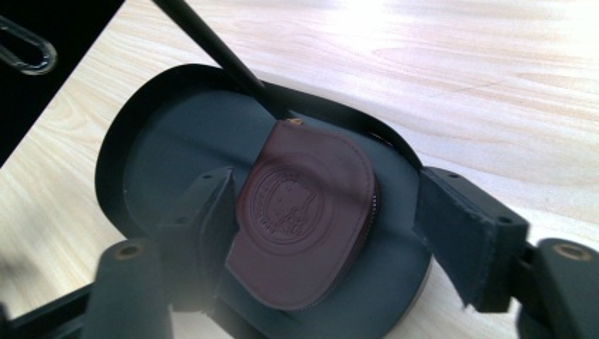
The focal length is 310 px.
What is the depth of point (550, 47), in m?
0.190
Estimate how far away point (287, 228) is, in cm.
17.7
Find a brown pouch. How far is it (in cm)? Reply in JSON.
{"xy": [307, 201], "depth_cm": 17.7}
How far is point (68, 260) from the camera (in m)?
0.289
